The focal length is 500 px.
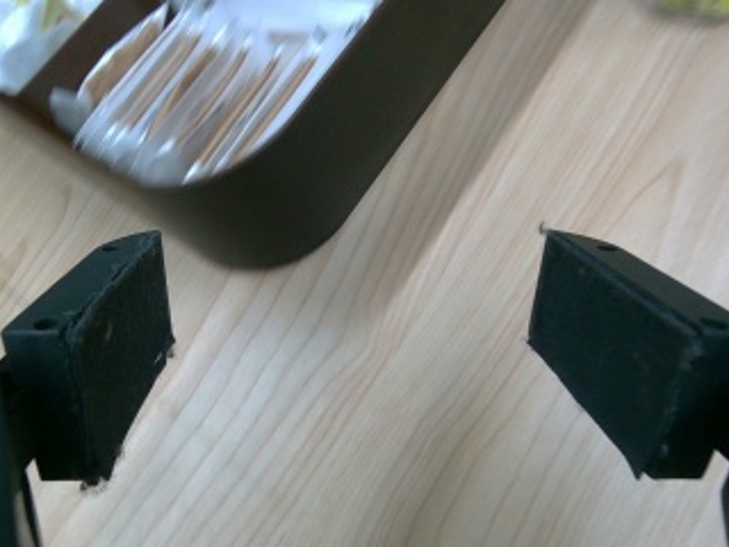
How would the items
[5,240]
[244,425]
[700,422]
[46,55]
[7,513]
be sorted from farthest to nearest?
[5,240] → [46,55] → [244,425] → [700,422] → [7,513]

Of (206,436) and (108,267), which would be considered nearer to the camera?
(108,267)

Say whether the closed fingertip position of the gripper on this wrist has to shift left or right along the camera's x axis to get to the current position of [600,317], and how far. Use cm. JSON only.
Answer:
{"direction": "right", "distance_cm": 4.5}

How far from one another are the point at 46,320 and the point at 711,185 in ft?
0.645

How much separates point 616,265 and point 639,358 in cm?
1.6

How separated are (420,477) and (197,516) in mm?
75

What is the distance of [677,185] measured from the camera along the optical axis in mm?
177

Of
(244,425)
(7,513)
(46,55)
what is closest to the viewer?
(7,513)

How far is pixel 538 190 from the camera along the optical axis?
0.185 m

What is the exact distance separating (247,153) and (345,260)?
0.194 ft

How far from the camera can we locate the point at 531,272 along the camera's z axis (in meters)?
0.174

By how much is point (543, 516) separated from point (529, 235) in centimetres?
8.9

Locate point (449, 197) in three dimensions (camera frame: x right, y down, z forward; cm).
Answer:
(3.2, -2.9, 19.0)

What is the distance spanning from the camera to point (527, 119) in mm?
198

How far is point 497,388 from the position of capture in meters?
0.161

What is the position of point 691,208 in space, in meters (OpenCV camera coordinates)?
(0.107, -0.021, 0.173)

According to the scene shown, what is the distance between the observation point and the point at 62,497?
17.0 centimetres

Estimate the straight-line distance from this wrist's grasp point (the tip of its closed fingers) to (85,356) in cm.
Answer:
5.5

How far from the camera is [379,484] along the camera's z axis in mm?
155

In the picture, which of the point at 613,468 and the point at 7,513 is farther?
the point at 613,468

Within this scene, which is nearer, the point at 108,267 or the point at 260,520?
the point at 108,267

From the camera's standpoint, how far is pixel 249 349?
0.590 ft

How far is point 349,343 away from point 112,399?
0.106 meters

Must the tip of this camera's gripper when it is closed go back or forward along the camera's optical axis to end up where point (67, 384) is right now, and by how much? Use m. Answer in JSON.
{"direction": "back", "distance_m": 0.043}

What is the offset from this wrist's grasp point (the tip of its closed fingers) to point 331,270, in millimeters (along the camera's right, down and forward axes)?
(-7, 3, 79)

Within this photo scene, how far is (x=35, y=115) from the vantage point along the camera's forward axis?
0.563 ft

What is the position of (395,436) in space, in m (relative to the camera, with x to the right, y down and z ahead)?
(0.009, 0.052, 0.160)
